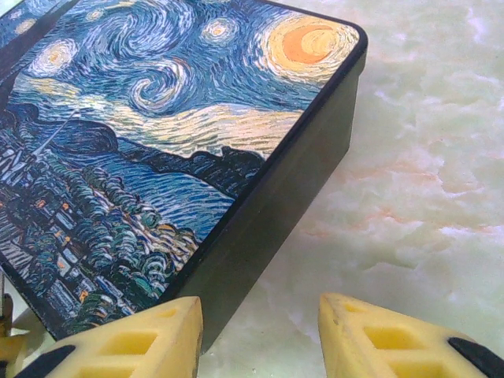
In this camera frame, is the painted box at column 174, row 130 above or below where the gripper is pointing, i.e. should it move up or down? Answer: The answer is up.
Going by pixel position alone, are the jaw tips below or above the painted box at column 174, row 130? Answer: In the shot, the jaw tips are below the painted box at column 174, row 130.
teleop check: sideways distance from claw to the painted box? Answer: 3.7 centimetres left, roughly.
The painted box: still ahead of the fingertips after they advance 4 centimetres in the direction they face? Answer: yep
